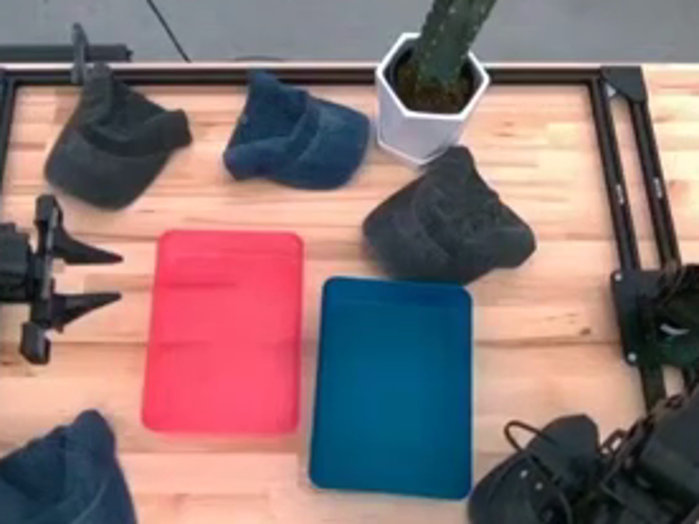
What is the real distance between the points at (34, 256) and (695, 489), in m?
0.67
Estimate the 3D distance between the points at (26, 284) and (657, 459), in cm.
62.4
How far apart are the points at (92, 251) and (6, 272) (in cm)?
10.6
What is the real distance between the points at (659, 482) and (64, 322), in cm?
60.2
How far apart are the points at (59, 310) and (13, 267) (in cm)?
7.2
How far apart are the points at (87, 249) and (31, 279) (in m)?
0.07
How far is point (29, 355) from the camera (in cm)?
81.8
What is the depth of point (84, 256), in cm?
88.9
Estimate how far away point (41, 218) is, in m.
0.88
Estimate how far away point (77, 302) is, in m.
0.86
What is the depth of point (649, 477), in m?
0.67
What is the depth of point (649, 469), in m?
0.67
